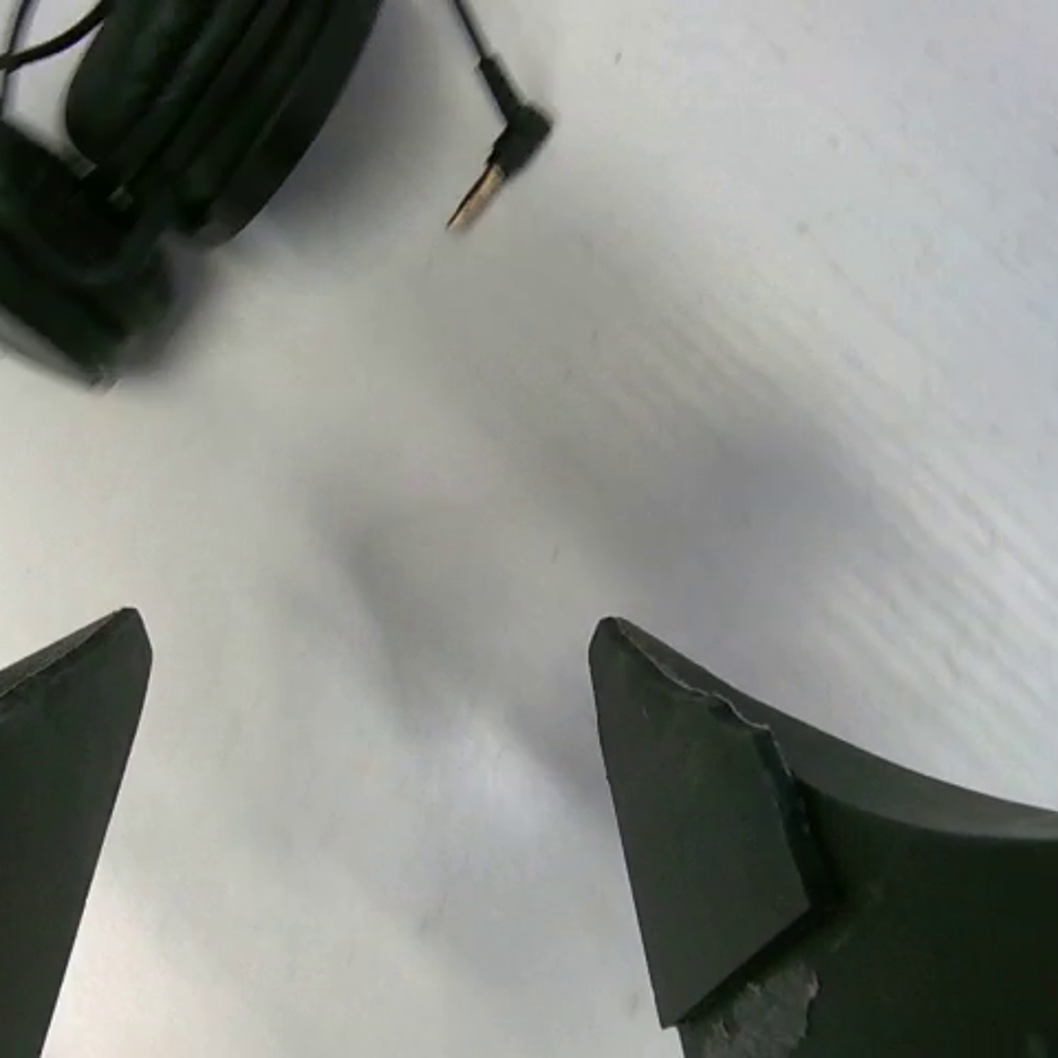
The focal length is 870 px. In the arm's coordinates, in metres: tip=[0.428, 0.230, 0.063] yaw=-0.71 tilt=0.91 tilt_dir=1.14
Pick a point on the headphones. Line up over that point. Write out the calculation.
Headphones: at (199, 100)
Where the gripper would land: (442, 612)
Gap right in the image ≈ -0.034 m
Gap up in the image ≈ 0.098 m
Image right, in the arm's axes = (cos(yaw), sin(yaw)) = (cos(-0.71), sin(-0.71)) = (0.758, -0.652)
Image up, in the arm's axes = (-sin(yaw), cos(yaw)) = (0.652, 0.758)
Move = gap right × image right + gap up × image up = -0.034 × (0.758, -0.652) + 0.098 × (0.652, 0.758) = (0.038, 0.096) m
Goal = tip + move = (0.428, 0.230) + (0.038, 0.096) = (0.466, 0.326) m
Distance to move = √(0.038² + 0.096²) = 0.103 m
Lined up before the move (within 0.02 m)? 0.103 ≥ 0.02, so no
